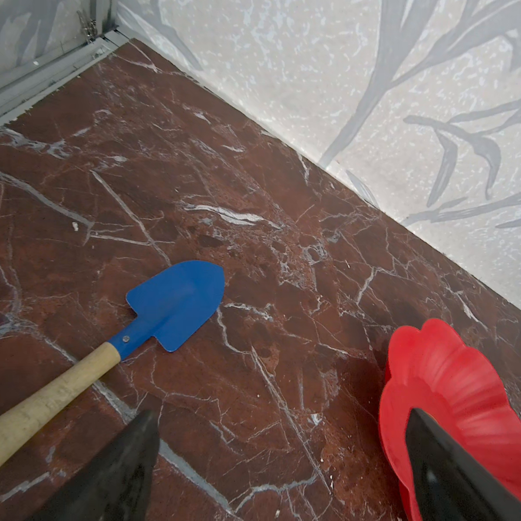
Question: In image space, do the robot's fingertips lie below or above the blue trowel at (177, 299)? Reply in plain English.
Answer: The robot's fingertips appear below the blue trowel at (177, 299) in the picture.

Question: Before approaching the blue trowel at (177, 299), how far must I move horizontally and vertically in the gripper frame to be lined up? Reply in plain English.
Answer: It's 9.3 centimeters left and 6.4 centimeters down.

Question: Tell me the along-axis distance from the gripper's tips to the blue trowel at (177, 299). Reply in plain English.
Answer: Something like 16.5 centimeters.

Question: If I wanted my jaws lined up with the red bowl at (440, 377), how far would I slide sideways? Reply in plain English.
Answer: About 21.8 centimeters right.

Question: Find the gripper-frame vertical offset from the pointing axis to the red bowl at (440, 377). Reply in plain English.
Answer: The gripper should go 22.2 centimeters down.

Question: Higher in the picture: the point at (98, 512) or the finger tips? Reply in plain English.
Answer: In the picture, the finger tips appear higher than the point at (98, 512).

